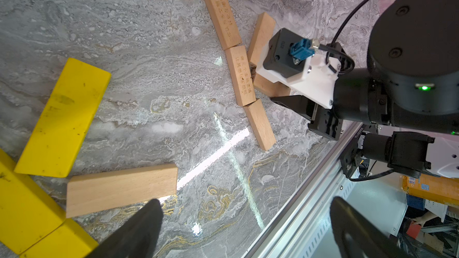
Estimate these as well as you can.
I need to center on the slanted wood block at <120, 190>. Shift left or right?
left
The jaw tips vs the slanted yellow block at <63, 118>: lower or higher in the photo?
lower
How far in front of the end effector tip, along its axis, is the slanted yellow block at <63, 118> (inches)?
2.4 in
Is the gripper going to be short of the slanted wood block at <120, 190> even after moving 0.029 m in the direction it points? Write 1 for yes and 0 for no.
1
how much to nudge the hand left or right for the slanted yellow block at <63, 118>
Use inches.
left 5.9 in
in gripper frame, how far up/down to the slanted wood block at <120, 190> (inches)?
down 2.1 in
